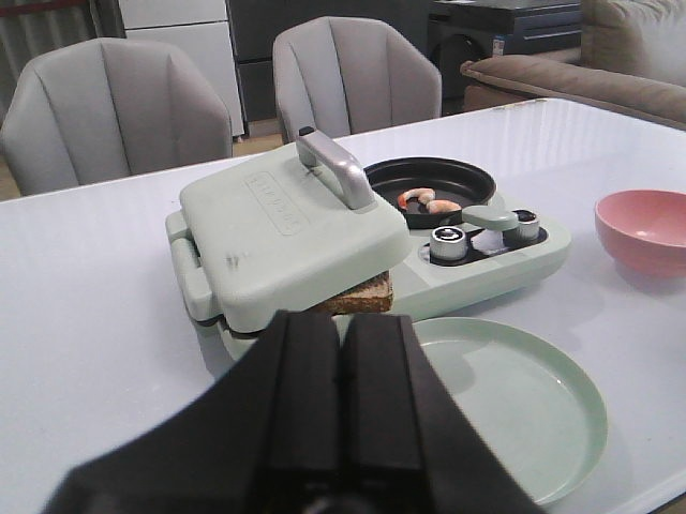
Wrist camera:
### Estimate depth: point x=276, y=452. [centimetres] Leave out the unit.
7.4

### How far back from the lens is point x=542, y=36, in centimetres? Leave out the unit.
208.0

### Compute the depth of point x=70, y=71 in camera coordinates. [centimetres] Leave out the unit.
121.6

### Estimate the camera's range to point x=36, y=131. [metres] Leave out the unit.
1.154

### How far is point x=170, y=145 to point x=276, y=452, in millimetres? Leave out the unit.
1320

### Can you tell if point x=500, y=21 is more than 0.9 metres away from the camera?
Yep

